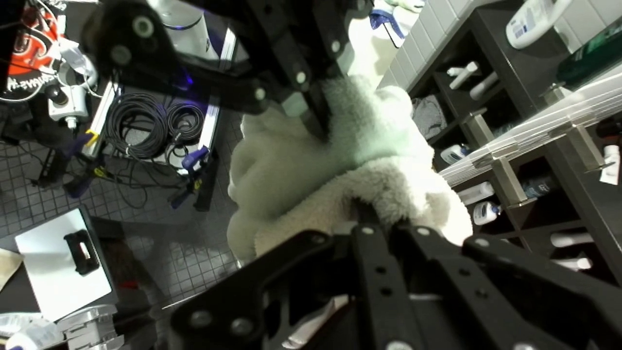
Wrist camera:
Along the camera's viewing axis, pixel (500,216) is 52.2 in out.
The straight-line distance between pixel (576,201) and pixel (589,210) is 1.5 in.
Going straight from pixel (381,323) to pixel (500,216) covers 56.4 in.
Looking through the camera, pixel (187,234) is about 64.5 in away.
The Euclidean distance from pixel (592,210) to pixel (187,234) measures 58.6 in.
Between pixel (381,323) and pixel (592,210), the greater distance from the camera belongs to pixel (592,210).
